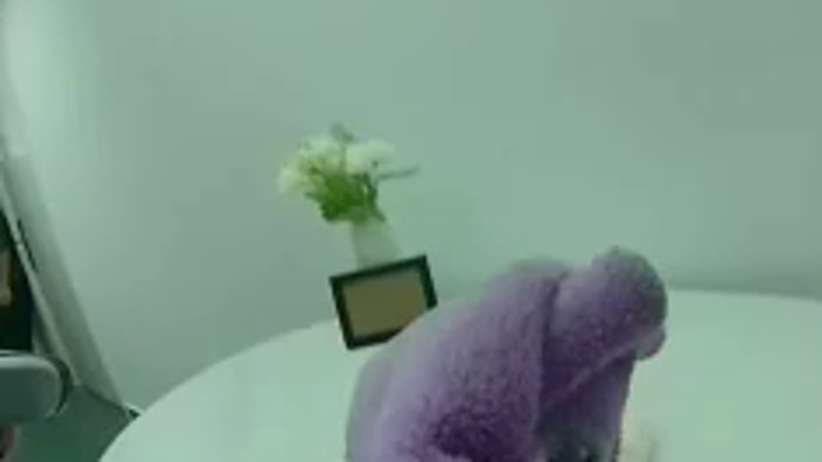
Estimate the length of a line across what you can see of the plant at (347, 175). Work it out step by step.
Physical span: about 12.8 cm
Edge pixels: (303, 144), (377, 197)
Span in the image = sqrt((377 - 303)^2 + (197 - 144)^2) = 91 px
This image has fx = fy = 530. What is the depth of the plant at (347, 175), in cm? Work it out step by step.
Depth = focal length * physical span / span in the image = 530 * 12.8 / 91 = 74.5 cm
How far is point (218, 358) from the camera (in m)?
1.438
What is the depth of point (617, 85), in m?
0.676
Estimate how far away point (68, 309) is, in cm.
219.8
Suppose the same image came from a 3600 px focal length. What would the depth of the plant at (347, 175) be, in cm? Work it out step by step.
Depth = focal length * physical span / span in the image = 3600 * 12.8 / 91 = 506.4 cm
